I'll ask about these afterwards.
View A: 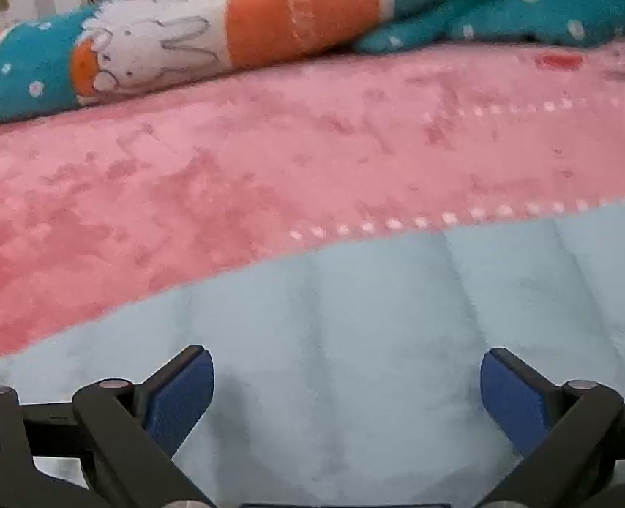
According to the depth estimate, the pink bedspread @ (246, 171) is 447 millimeters from the camera.
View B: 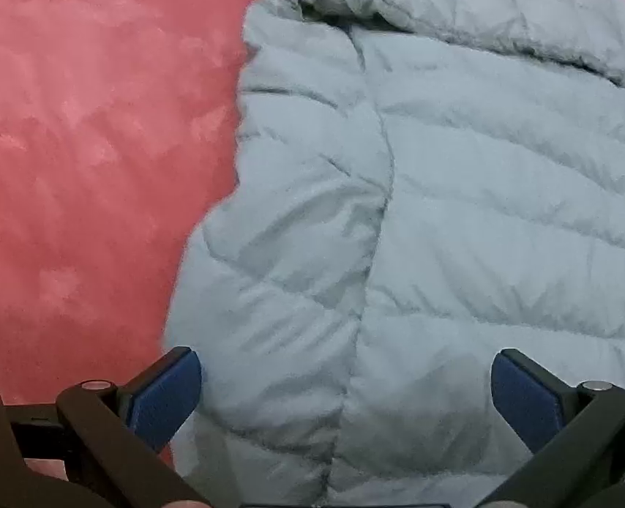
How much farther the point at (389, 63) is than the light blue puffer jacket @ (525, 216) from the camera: 48 millimeters.
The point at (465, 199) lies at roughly 180 millimeters from the camera.
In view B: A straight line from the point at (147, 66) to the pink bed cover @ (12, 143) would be 77 millimeters long.
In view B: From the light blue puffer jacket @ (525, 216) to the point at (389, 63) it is 97 millimeters.
